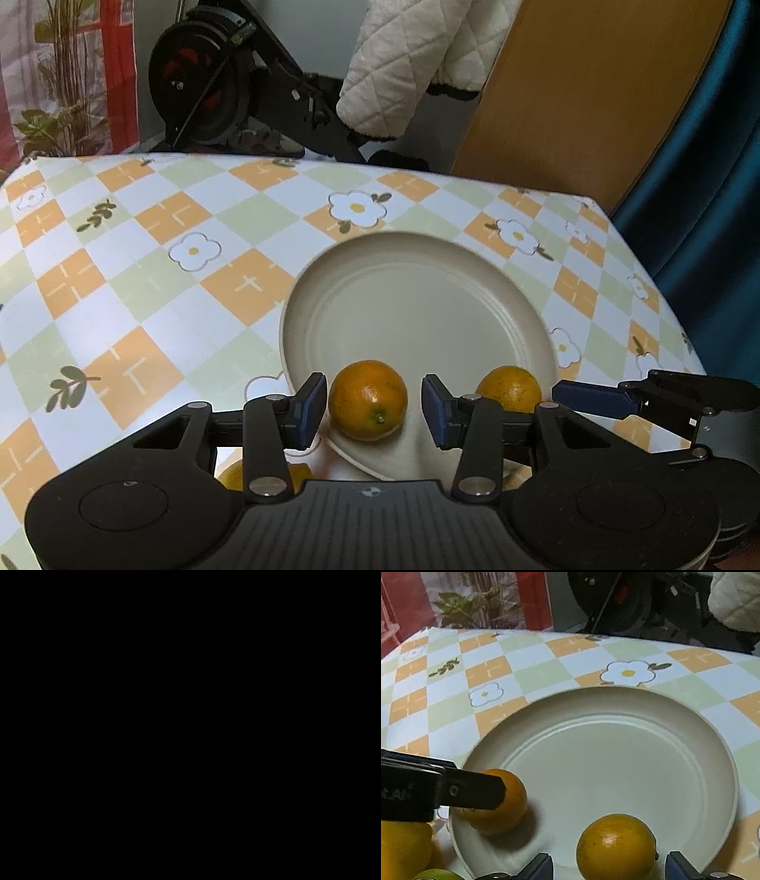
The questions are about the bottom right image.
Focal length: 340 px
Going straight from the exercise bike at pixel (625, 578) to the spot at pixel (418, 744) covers 101.7 centimetres.
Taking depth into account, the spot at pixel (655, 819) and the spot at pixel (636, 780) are 3.6 centimetres apart.
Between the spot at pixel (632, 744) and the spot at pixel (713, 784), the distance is 7.4 centimetres.
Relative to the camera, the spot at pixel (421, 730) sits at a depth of 34.8 centimetres.
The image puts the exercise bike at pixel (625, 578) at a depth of 111.7 centimetres.
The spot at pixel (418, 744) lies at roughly 32.9 centimetres from the camera.
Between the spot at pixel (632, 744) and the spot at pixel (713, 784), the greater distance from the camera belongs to the spot at pixel (632, 744).
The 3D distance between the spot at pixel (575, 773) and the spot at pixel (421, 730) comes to 19.7 centimetres.
